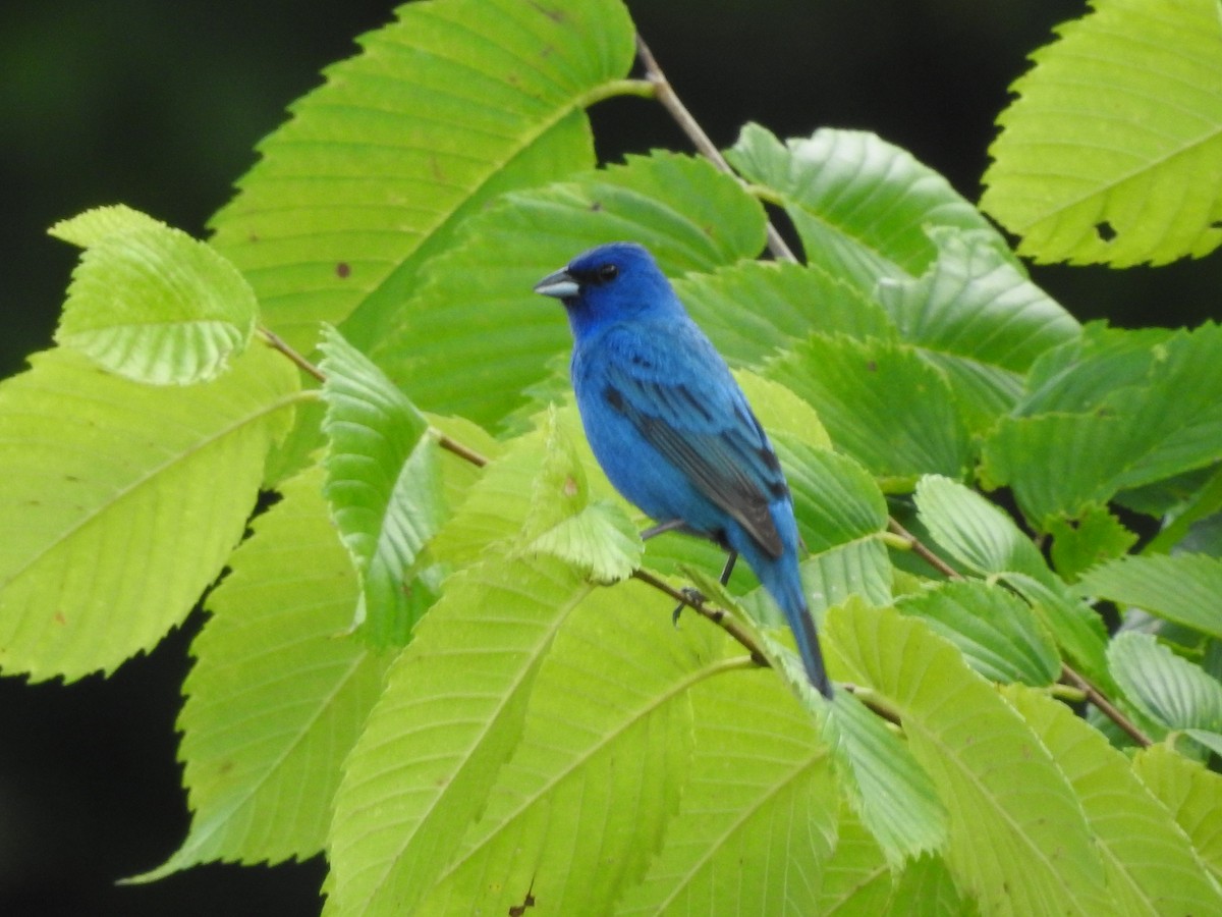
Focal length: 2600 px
depth at the blue bird	71.7 centimeters
which farther the spot at x=299, y=586 vs the spot at x=334, y=120	the spot at x=334, y=120
the sunlit leaf at x=274, y=691 z-depth	56.0 centimeters
point-to-point distance the blue bird at x=677, y=426–the sunlit leaf at x=274, y=691	19.0 centimeters
the spot at x=45, y=607 observed depth	53.5 centimeters
3D distance between the spot at x=315, y=641 and the spot at x=45, y=607	5.9 centimeters
lens-to-spot at x=315, y=641 distance	56.1 centimeters
